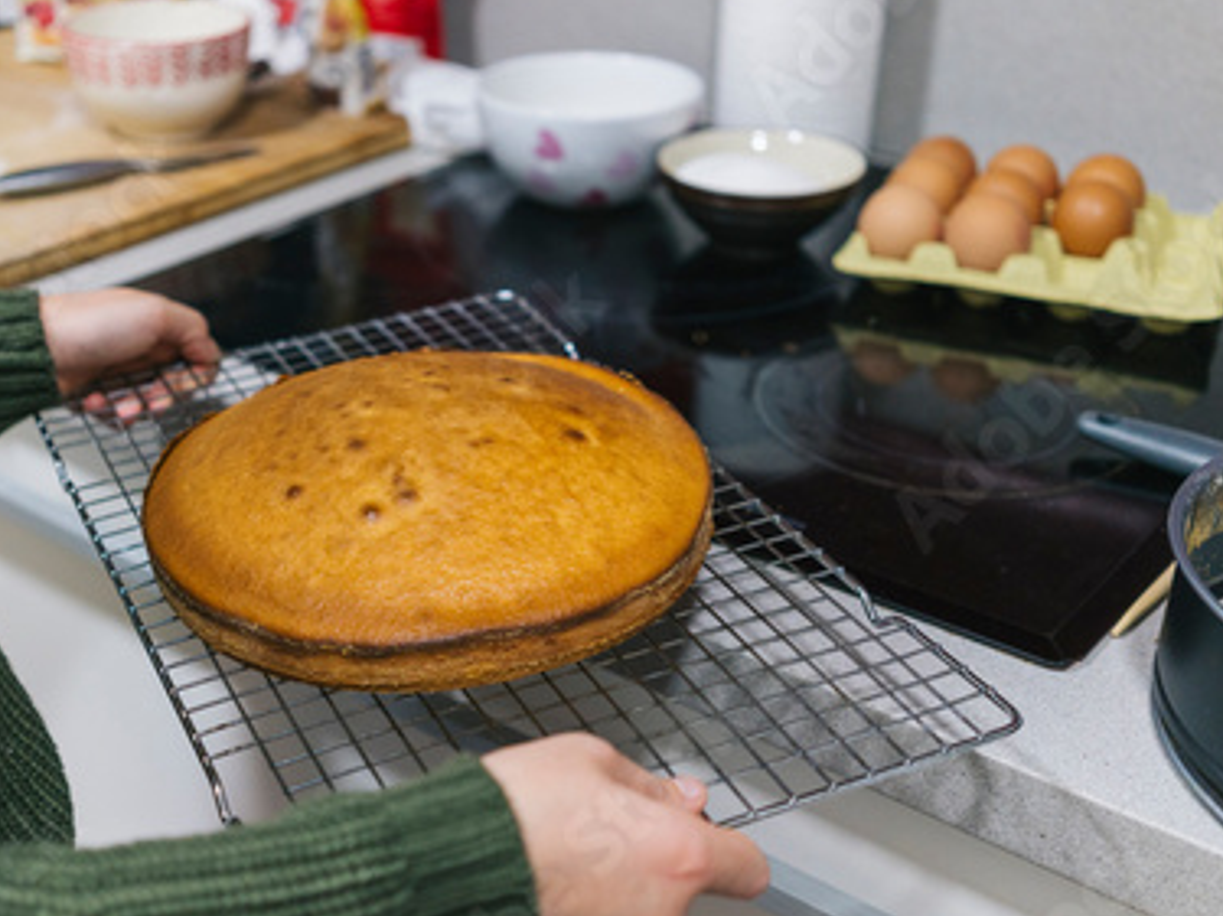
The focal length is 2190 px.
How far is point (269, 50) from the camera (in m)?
1.753
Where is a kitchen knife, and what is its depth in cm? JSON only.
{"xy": [99, 171], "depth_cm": 153.1}
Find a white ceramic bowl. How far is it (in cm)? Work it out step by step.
Location: (585, 122)
Endpoints: (484, 132), (702, 109)
Size in pixels = √((702 - 484)² + (132 - 109)²) = 219 px
Real size ≈ 15.1 cm
Distance = focal length × real size / size in pixels = 2190 × 15.1 / 219 = 151.0 cm
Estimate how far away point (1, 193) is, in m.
1.506
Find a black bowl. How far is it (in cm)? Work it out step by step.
Location: (758, 184)
Endpoints: (666, 184), (859, 184)
Size in pixels = 859 - 666 = 193 px
Real size ≈ 12.5 cm
Distance = focal length × real size / size in pixels = 2190 × 12.5 / 193 = 141.8 cm
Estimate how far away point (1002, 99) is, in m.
1.496
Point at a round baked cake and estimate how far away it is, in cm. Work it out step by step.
Location: (432, 516)
Endpoints: (145, 536), (706, 497)
Size in pixels = √((706 - 145)² + (536 - 497)²) = 562 px
Real size ≈ 26.8 cm
Distance = focal length × real size / size in pixels = 2190 × 26.8 / 562 = 104.4 cm
